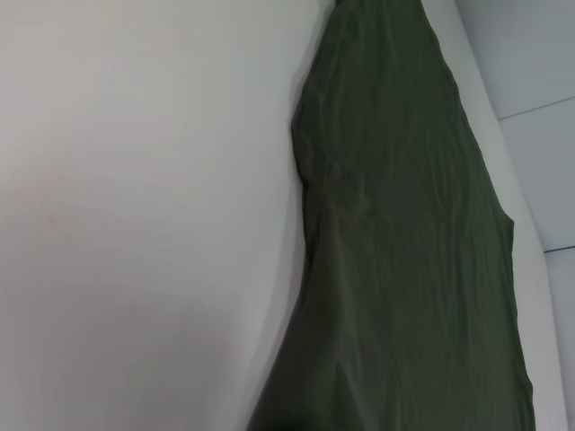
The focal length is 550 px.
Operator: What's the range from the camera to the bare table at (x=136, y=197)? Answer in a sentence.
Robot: It's 7 inches away.
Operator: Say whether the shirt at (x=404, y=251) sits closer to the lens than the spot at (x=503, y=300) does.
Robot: yes
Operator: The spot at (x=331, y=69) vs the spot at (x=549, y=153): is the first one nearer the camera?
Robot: yes
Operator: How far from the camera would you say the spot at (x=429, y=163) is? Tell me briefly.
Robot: Depth: 19 inches.
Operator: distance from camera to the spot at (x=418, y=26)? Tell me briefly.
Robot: 22 inches, roughly.
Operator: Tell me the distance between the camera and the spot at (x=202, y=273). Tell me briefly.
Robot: 8 inches, roughly.
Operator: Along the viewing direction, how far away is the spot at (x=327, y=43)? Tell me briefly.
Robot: Close to 13 inches.
